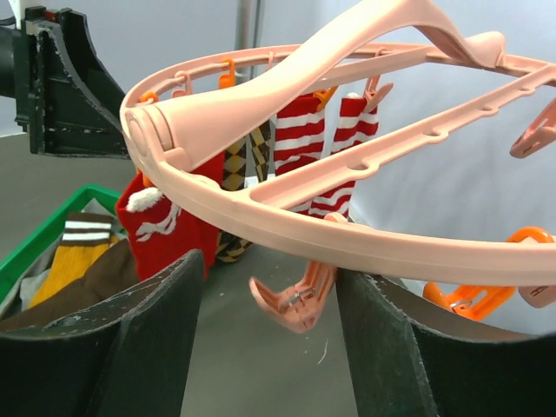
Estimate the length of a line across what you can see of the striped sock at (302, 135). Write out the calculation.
Real size: about 5.8 cm
Endpoints: (275, 134), (323, 136)
Apparent size = sqrt((323 - 275)^2 + (136 - 134)^2) = 48 px
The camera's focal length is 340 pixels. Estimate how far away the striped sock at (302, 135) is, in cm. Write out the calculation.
Depth = focal length * real size / apparent size = 340 * 5.8 / 48 = 41.1 cm
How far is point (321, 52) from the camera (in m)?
0.175
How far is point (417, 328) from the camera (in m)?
0.070
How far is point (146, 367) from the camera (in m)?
0.081
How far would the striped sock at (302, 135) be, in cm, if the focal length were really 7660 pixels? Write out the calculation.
Depth = focal length * real size / apparent size = 7660 * 5.8 / 48 = 925.6 cm
